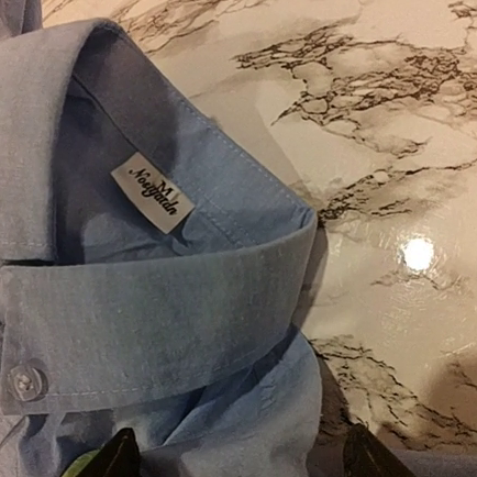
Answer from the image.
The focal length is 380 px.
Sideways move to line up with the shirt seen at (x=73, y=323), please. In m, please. Left by 0.045 m
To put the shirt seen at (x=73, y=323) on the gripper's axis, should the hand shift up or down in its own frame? Up
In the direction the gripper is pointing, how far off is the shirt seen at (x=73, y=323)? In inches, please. Approximately 0.6 in
